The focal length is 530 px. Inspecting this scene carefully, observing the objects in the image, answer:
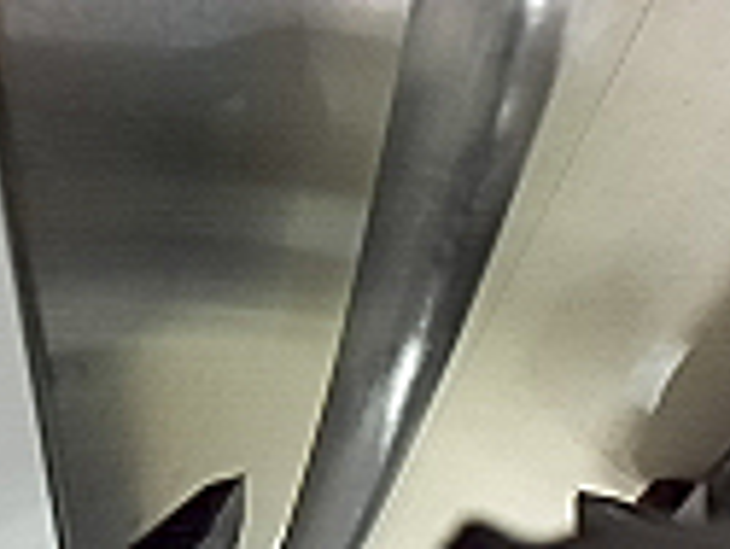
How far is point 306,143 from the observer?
6.84 inches

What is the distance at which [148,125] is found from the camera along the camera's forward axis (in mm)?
137

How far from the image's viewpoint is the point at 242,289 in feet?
0.674

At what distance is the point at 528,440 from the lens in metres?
1.065

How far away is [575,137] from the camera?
79.4 centimetres

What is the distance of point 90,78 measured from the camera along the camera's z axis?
0.378ft

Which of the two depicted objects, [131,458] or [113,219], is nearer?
[113,219]

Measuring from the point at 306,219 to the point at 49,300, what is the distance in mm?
90

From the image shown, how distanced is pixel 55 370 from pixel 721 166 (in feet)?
2.741

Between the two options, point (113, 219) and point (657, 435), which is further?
point (657, 435)

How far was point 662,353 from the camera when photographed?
2.849 feet

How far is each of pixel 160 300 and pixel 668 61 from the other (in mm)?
765

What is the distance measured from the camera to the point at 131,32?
0.115m

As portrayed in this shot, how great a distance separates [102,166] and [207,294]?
0.244ft

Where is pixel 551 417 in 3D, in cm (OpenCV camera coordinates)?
(34.7, 26.8, 101.5)

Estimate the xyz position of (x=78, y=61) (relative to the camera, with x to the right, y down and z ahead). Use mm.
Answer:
(-62, -47, 111)

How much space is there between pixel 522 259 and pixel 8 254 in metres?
0.855

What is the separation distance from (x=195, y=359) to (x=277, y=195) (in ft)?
0.252

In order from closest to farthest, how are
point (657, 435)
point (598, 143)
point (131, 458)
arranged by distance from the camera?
1. point (131, 458)
2. point (598, 143)
3. point (657, 435)

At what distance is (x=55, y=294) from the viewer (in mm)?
142

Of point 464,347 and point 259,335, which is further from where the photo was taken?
point 464,347

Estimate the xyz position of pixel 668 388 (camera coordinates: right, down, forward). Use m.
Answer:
(0.487, 0.184, 0.888)

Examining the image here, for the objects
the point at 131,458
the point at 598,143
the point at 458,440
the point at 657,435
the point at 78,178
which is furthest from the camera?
the point at 458,440
